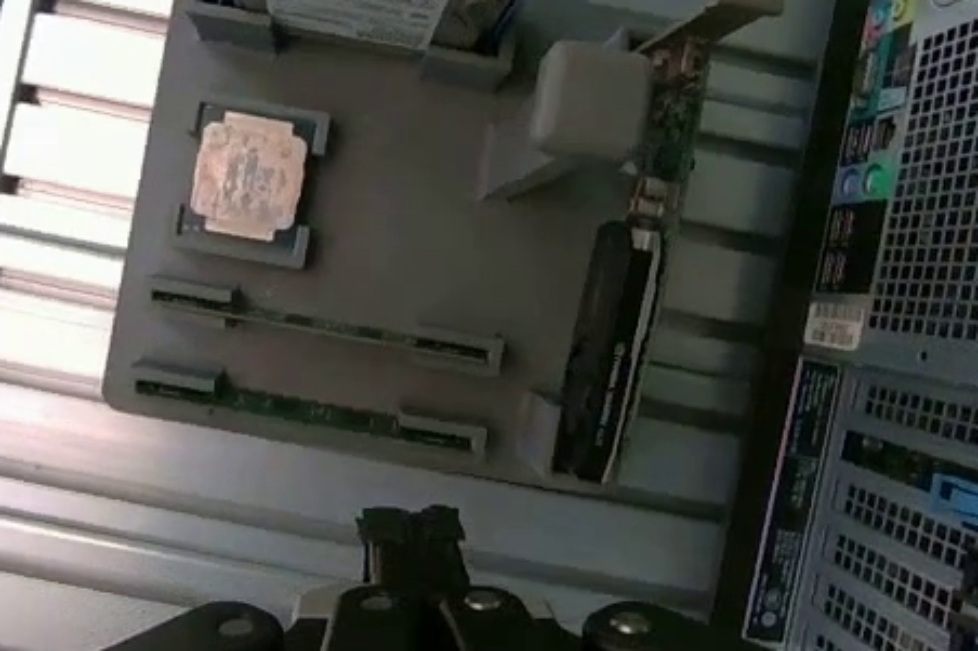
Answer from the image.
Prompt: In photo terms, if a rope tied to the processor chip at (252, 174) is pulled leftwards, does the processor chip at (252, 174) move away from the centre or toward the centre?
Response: away from the centre

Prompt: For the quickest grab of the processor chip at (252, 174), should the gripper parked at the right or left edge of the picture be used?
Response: left

